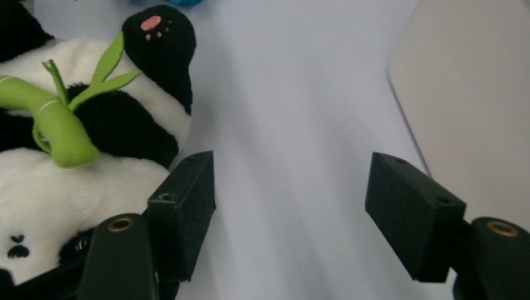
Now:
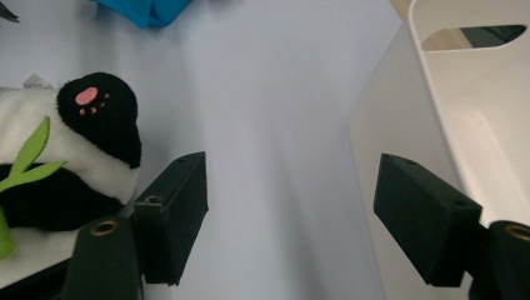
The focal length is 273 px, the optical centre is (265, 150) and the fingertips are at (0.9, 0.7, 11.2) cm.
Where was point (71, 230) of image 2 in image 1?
[139, 157]
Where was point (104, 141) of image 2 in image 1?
[165, 74]
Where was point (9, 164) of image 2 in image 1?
[85, 84]
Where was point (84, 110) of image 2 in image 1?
[150, 35]
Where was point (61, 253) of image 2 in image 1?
[134, 172]
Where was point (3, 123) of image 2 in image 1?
[73, 54]
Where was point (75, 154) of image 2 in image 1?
[139, 86]
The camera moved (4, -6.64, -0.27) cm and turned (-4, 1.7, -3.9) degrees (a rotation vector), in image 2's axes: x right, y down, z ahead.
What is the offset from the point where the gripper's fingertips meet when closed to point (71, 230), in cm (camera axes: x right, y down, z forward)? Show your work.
Match in image 1: (139, 157)
Lens distortion: small
Corrected for the turn = (139, 157) rotated by (4, -1.7, 3.9) degrees = (129, 129)
Disparity in y = 129 - 230 = -101 px
Pixels from centre = 129 - 150 = -21 px
Depth = (focal length * move down - pixels from centre * move ahead) / disparity = (273 * (-6.64) - (-21) * (-0.27)) / (-101) = (-1812.72 - 5.67) / (-101) = -1818.39 / (-101) = 18.0 cm
Right of the camera: about -12.9 cm
Down from the camera: about 5.4 cm
From the fingertips = (right, down, depth) - fingertips = (-12.9, 5.4, 18.0) - (0.9, 0.7, 11.2) = (-13.8, 4.7, 6.8) cm
Between the fingers? no
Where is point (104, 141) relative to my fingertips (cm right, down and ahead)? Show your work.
Match in image 1: (165, 74)
Lens distortion: small
Corrected for the turn = (165, 74) rotated by (4, -1.7, 3.9) degrees = (160, 45)
Disparity in y = 45 - 141 = -96 px
Pixels from centre = 45 - 150 = -105 px
Depth = (focal length * move down - pixels from centre * move ahead) / disparity = (273 * (-6.64) - (-105) * (-0.27)) / (-96) = (-1812.72 - 28.35) / (-96) = -1841.07 / (-96) = 19.2 cm
Right of the camera = (x - centre x) * depth / focal length = (104 - 265) * 19.2 / 273 = -11.3 cm
Down from the camera = (y - centre y) * depth / focal length = (141 - 150) * 19.2 / 273 = -0.6 cm
From the fingertips = (right, down, depth) - fingertips = (-11.3, -0.6, 19.2) - (0.9, 0.7, 11.2) = (-12.2, -1.3, 8.0) cm
Between the fingers? no
